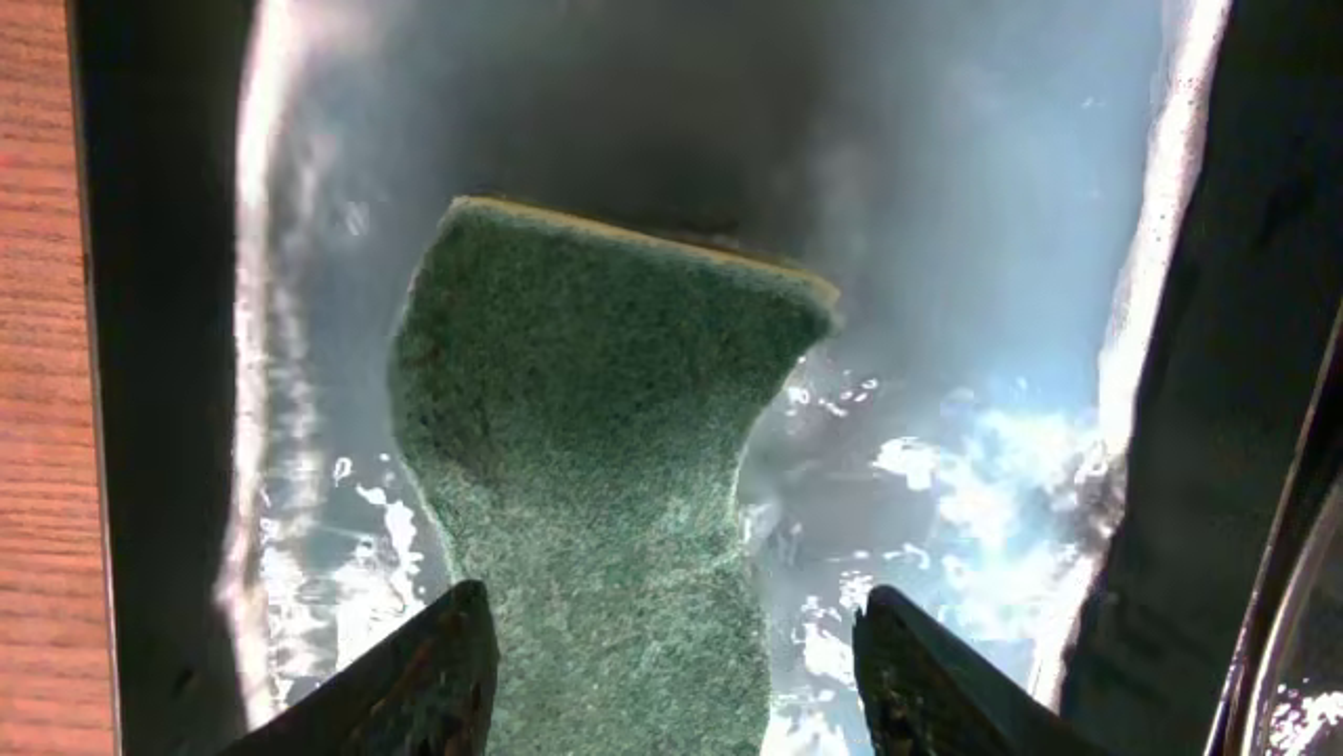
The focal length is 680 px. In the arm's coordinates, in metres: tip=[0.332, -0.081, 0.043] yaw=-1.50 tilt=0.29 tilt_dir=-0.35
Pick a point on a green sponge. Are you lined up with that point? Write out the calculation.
Green sponge: pixel (588, 463)
Spot straight below the gripper: (649, 518)
Error right in the picture ~ -0.012 m
Error up in the picture ~ 0.012 m
Picture right, in the arm's axes = (cos(yaw), sin(yaw)) = (cos(-1.50), sin(-1.50)) = (0.071, -0.997)
Picture up, in the arm's axes = (-sin(yaw), cos(yaw)) = (0.997, 0.071)
Move = error right * picture right + error up * picture up = -0.012 * (0.071, -0.997) + 0.012 * (0.997, 0.071) = (0.011, 0.013) m
Goal = tip + move = (0.332, -0.081) + (0.011, 0.013) = (0.343, -0.068) m
Distance to move = sqrt(0.011**2 + 0.013**2) = 0.017 m
Lined up (within 0.02 m)? 0.017 < 0.02, so yes
